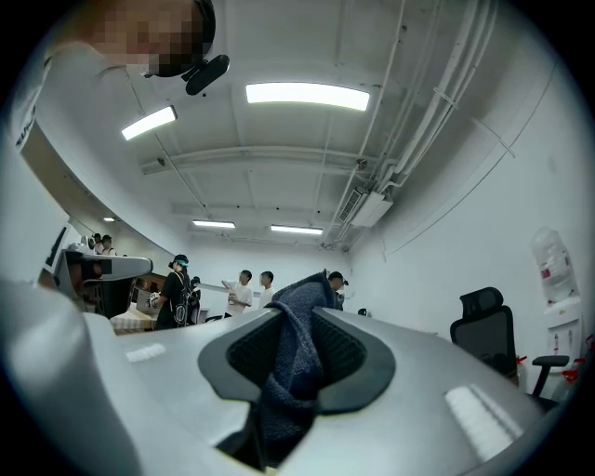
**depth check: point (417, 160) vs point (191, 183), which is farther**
point (191, 183)

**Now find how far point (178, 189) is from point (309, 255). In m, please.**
4.37

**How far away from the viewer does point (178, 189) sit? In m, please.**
2.92

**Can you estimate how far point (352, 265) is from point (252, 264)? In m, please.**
3.33

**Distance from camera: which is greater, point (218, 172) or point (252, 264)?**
point (252, 264)

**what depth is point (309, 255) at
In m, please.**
4.75

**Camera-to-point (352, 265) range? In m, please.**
4.41

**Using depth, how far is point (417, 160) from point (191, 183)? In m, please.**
4.38

